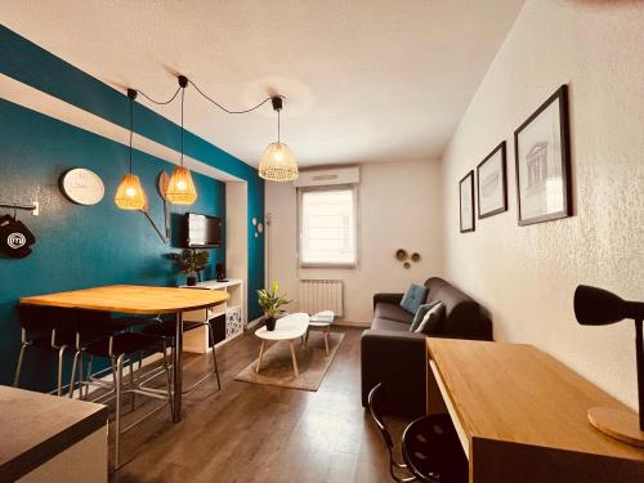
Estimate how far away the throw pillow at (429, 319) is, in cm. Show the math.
Edge pixels: (441, 301), (423, 333)
True size ≈ 29.9 cm
Size in the image = √((441 − 423)² + (333 − 301)²) = 37 px
Focal length ≈ 280 px
Depth = focal length × true size ÷ size in the image = 280 × 29.9 ÷ 37 = 226.3 cm
